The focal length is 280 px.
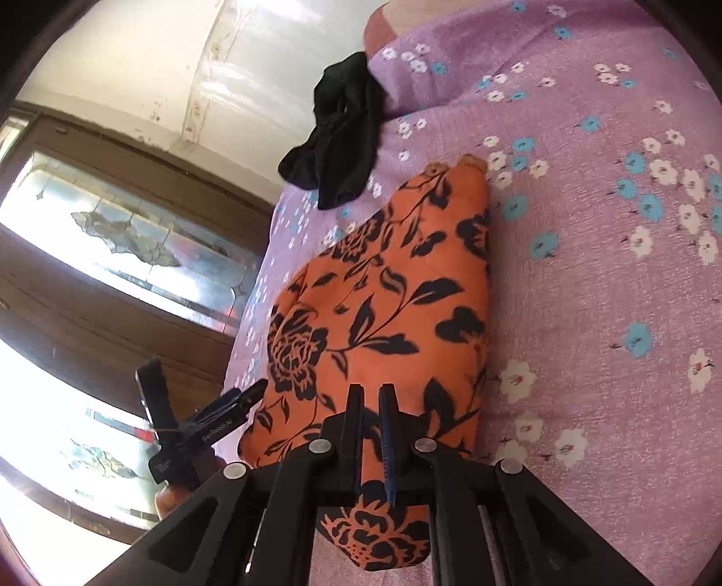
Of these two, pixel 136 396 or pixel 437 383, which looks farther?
pixel 136 396

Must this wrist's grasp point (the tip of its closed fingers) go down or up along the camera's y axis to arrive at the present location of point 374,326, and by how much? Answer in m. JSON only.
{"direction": "up", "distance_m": 0.031}

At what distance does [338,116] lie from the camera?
46.9 centimetres

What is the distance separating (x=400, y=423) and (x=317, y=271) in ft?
0.680

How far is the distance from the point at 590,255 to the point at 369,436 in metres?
0.167

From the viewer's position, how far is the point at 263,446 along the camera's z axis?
0.210 m

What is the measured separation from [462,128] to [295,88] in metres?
1.476

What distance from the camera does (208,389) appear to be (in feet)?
2.892

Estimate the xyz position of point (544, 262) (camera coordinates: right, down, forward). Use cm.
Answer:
(11.5, -3.6, 14.9)

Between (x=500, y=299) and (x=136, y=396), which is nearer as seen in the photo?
(x=500, y=299)

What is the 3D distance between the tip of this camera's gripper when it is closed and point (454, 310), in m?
0.064

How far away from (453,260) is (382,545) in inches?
6.35

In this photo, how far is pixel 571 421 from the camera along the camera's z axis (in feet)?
0.348

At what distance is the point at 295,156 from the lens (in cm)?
46.4

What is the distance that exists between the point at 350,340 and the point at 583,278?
0.156 meters

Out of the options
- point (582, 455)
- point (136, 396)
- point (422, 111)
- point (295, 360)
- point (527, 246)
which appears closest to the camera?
point (582, 455)

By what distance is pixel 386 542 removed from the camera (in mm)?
102

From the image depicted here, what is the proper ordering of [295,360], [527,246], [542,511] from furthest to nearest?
[295,360] > [527,246] > [542,511]

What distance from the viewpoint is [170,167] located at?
809 mm

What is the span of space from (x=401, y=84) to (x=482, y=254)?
1.251ft

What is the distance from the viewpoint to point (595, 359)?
10.8 centimetres

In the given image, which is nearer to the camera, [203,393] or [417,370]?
[417,370]

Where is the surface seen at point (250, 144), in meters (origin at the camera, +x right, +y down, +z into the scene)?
(-0.455, -0.685, 0.869)

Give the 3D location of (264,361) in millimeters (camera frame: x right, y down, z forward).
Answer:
(-170, 74, 439)

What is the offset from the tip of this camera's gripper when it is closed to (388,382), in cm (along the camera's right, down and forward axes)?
(1.1, -0.2, 1.6)

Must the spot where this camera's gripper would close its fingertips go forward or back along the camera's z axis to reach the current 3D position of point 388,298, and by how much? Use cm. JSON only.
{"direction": "forward", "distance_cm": 5.3}

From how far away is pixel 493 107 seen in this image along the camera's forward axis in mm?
227
